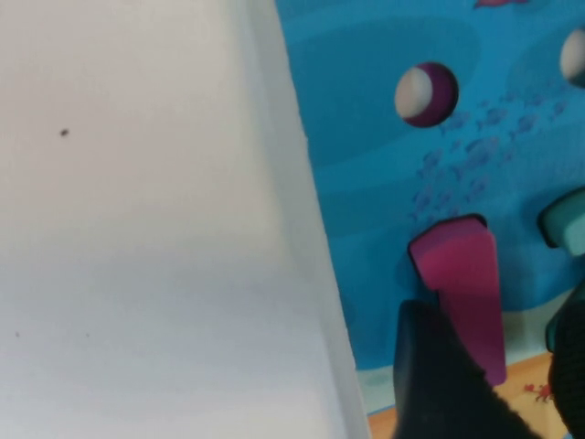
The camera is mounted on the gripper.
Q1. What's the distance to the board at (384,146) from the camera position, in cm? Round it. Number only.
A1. 11

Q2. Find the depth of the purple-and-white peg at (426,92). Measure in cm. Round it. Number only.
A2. 11

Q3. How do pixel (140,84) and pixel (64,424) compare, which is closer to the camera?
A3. pixel (140,84)

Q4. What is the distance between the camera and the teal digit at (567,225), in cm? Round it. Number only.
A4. 11

